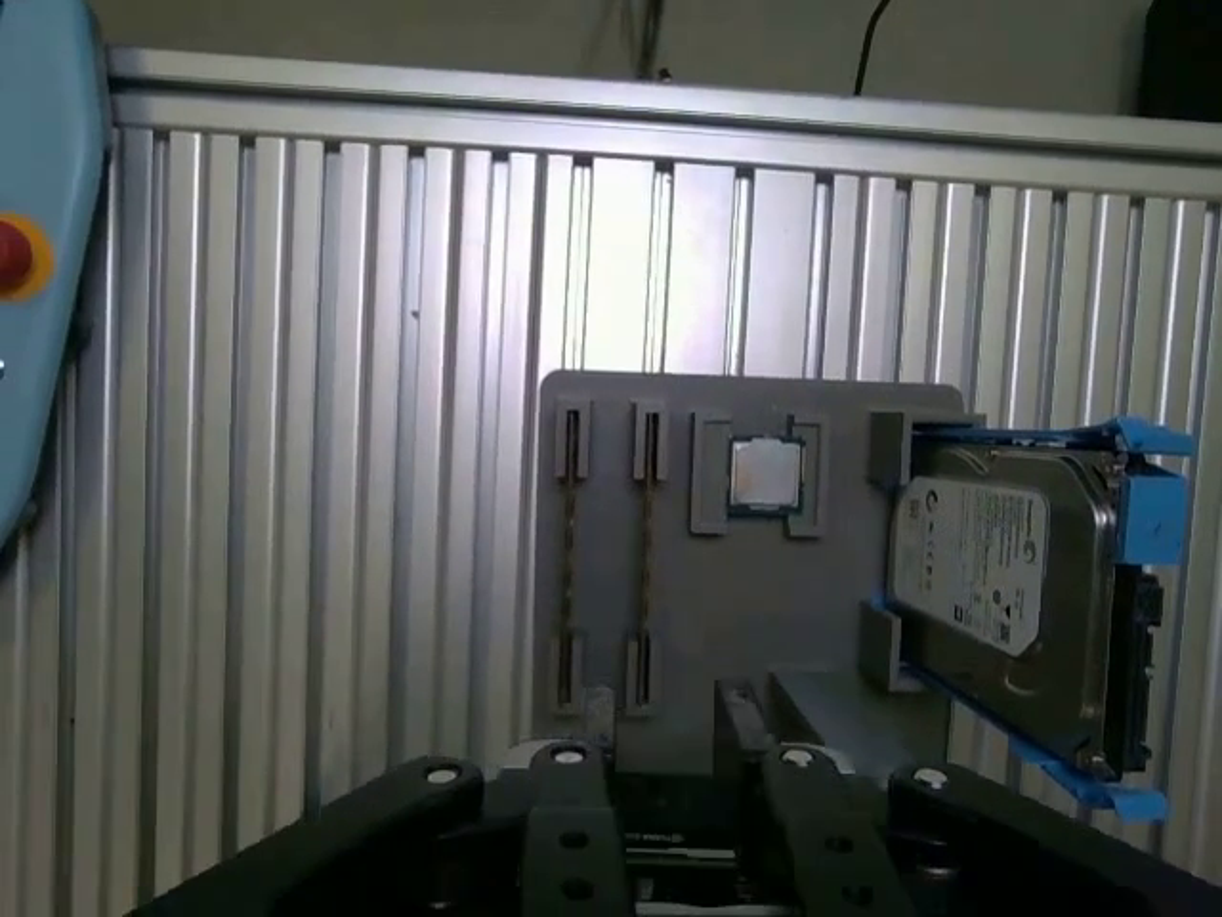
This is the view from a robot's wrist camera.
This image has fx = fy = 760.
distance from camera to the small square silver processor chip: 35.2 cm
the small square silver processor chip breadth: 3.3 cm
